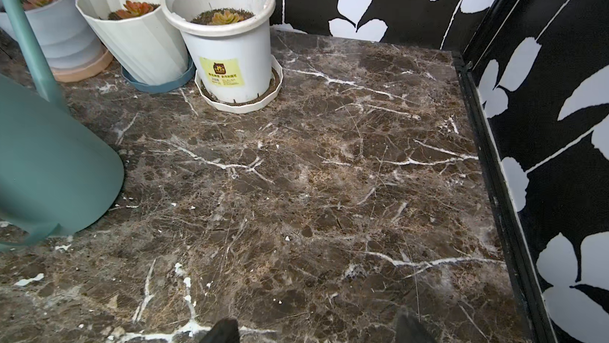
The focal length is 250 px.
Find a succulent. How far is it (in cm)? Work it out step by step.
Pixel: (228, 15)
Opposite edges: (212, 18), (241, 15)
Apparent size = √((241 - 212)² + (18 - 15)²) = 29 px
Physical size ≈ 4.7 cm
Depth = focal length × physical size / apparent size = 250 × 4.7 / 29 = 40.5 cm
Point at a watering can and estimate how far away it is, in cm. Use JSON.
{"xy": [43, 170], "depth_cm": 27.3}
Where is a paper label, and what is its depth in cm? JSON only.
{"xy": [223, 73], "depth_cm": 40.6}
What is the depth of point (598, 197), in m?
0.33
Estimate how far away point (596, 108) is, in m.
0.34
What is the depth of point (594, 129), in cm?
34.2
